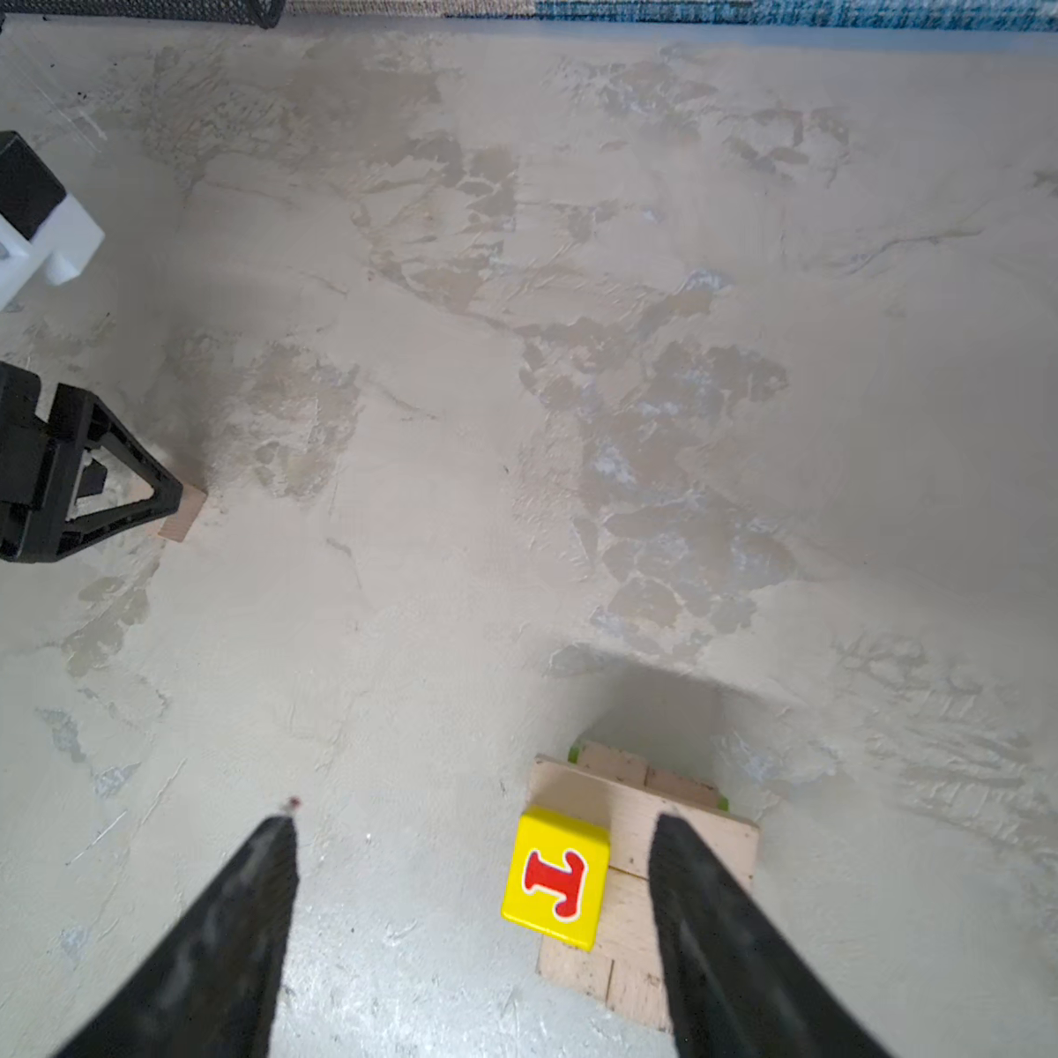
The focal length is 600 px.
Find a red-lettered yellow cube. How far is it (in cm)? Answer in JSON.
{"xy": [556, 887], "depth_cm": 18.3}
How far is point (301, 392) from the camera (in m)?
0.339
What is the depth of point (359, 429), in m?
0.325
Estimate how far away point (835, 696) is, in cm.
24.7
